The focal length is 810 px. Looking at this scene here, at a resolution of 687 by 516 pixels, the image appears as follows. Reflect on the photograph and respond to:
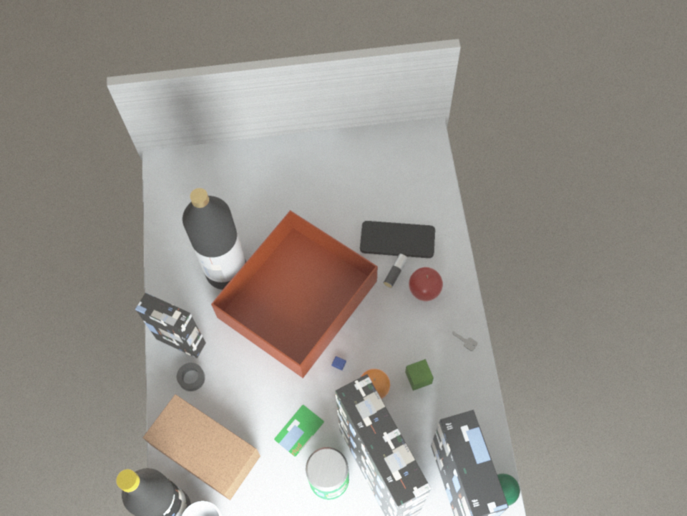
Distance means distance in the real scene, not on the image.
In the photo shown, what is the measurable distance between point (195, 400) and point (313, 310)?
0.287 meters

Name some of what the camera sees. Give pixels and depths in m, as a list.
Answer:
- box (380,449): 1.237 m
- bottle (151,494): 1.266 m

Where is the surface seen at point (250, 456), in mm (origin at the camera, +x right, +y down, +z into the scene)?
(-166, 351, 1444)

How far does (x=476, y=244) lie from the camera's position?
250.1 centimetres

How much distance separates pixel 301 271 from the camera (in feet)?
5.456

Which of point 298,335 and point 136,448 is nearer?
point 298,335

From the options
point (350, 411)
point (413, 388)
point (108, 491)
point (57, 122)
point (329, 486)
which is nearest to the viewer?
point (350, 411)

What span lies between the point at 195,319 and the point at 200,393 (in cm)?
15.2

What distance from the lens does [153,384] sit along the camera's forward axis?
5.157 feet

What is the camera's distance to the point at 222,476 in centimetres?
143.0

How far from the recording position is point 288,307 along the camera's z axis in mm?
1630

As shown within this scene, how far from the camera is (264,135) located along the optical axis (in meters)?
1.801

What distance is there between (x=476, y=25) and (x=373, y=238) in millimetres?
1463

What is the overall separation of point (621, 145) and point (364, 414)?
5.706ft

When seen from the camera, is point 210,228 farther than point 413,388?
No

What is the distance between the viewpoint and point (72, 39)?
287.1cm

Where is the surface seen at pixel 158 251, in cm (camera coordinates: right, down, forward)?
(-38.4, -1.3, 169.2)

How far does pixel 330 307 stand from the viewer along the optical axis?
5.340ft
